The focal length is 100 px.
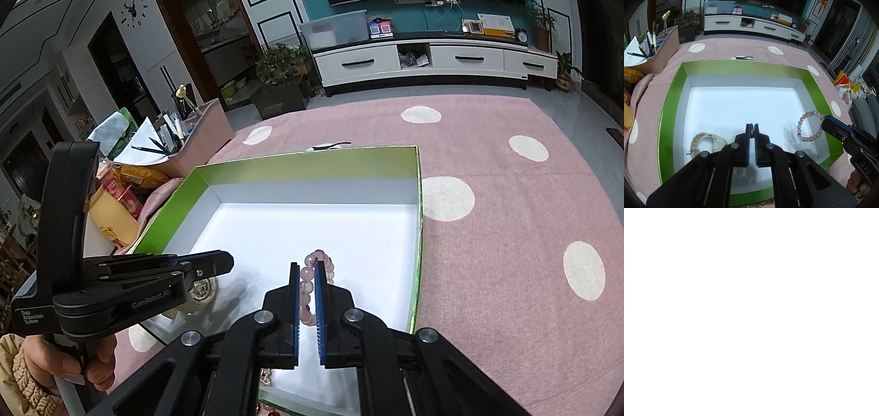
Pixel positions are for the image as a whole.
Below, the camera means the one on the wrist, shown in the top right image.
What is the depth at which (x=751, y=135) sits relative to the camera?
0.112m

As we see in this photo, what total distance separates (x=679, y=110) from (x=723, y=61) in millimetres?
112

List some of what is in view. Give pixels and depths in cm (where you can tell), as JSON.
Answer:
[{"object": "green box", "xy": [671, 102], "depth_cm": 10.6}, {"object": "pink bead bracelet", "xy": [809, 126]}]

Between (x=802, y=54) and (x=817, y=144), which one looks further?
(x=802, y=54)

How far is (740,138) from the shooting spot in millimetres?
93

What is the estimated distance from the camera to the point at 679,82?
0.421 ft

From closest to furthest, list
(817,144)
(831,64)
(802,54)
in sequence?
(817,144), (802,54), (831,64)

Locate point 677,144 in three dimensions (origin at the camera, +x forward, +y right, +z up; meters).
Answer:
(0.105, -0.112, -0.064)

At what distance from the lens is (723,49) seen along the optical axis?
29.7 centimetres

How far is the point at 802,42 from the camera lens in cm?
183.0

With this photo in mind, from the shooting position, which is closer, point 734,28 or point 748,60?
point 748,60

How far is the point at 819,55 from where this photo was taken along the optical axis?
1.948 metres

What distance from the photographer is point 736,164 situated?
66 mm

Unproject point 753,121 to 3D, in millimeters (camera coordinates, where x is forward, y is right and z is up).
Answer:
(183, 3, -37)

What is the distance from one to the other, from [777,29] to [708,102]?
1892 mm

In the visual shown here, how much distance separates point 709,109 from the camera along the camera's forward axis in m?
0.175

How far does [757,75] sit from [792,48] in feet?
1.224

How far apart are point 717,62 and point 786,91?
179 millimetres
